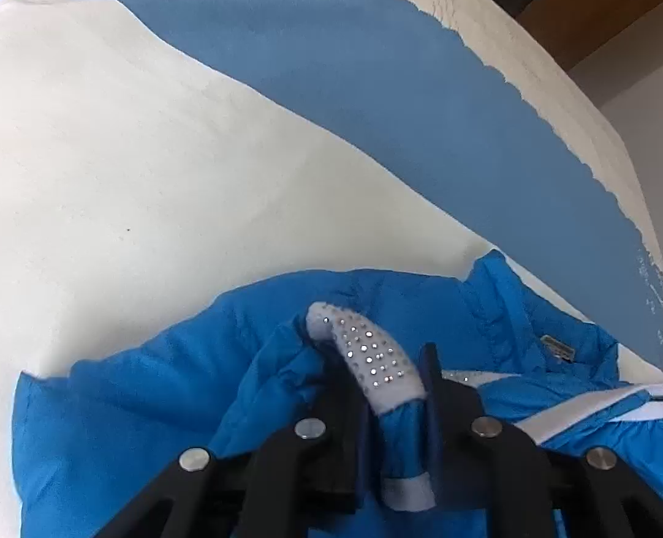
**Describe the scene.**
A black two-fingered gripper is at the bottom of the view, over a bright blue garment with white trim and shiny studs. The garment lies on a white covering, with a grayish-blue scalloped-edged area beyond it. A brown area and a gray area are visible in the top right corner.

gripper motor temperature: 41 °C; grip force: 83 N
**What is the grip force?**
83 N

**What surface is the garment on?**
A smooth white covering

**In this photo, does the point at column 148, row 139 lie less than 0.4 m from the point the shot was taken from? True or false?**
true

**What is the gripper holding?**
Studded white and blue fabric

